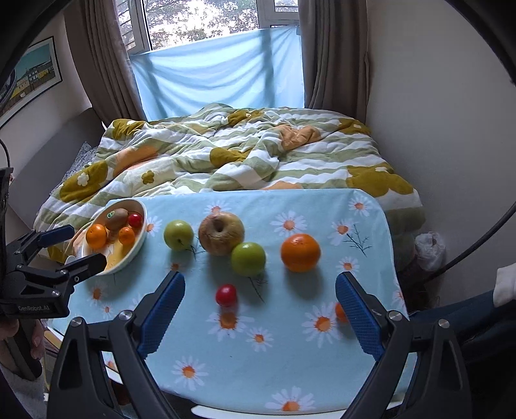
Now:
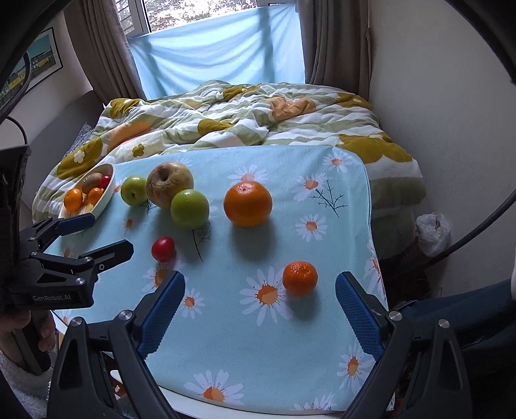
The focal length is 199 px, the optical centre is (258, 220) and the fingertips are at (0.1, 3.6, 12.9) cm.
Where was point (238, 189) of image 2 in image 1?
[293, 242]
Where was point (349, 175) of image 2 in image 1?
[371, 219]
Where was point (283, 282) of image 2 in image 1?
[333, 313]
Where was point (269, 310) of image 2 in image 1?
[326, 335]
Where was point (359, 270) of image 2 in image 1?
[386, 298]
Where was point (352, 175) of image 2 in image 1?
[374, 219]
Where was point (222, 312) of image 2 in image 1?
[289, 342]
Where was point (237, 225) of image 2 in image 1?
[291, 271]
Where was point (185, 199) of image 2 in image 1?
[246, 252]
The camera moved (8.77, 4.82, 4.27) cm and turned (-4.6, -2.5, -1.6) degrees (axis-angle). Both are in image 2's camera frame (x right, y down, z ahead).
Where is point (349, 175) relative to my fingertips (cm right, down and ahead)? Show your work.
Same point in image 1: (371, 219)
Lens distortion: too large to triangulate
Depth ≈ 28.3 cm
Right of the camera ≈ 14.3 cm
Down from the camera ≈ -7.1 cm
Offset = (right, down, depth) − fingertips = (14.3, -7.1, 28.3) − (0.1, 3.6, 12.9) = (14.2, -10.7, 15.4) cm
Between the fingers? no
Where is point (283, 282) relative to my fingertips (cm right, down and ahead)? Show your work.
Same point in image 1: (333, 313)
Lens distortion: too large to triangulate
Depth ≈ 19.3 cm
Right of the camera ≈ 2.5 cm
Down from the camera ≈ 6.3 cm
Offset = (right, down, depth) − fingertips = (2.5, 6.3, 19.3) − (0.1, 3.6, 12.9) = (2.4, 2.7, 6.4) cm
Between the fingers? no
